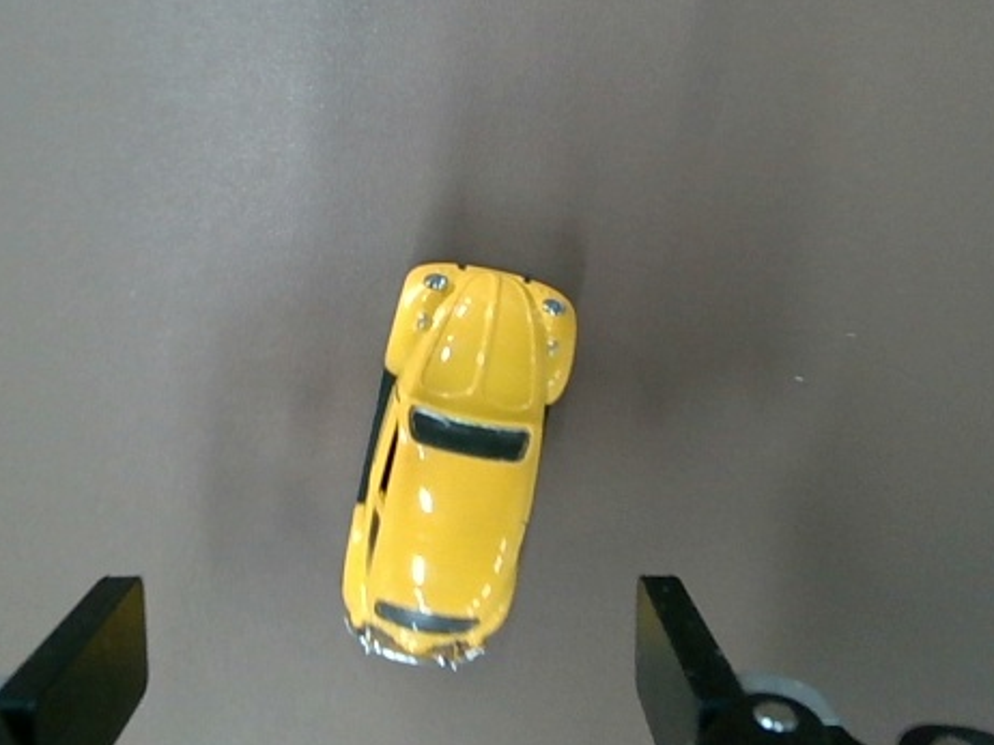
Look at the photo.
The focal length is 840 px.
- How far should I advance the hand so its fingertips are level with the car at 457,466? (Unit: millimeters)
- The car at 457,466 is 37 mm ahead.
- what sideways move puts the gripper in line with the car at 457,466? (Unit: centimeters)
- Maybe 1.3 cm to the right.
